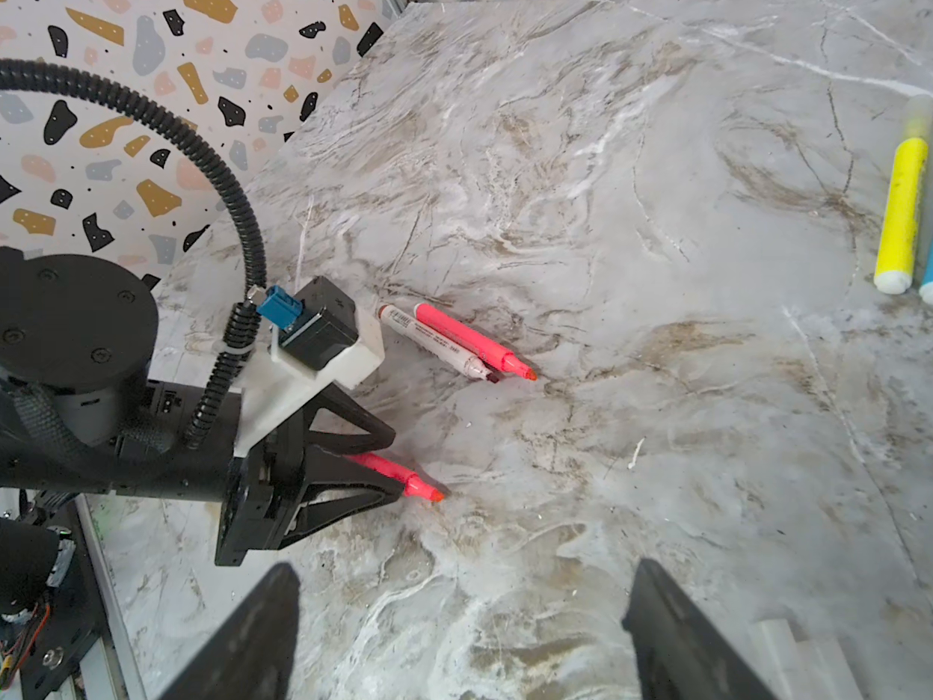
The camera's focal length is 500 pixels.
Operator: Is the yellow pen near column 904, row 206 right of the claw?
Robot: yes
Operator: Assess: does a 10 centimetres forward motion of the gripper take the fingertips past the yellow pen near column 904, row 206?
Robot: no
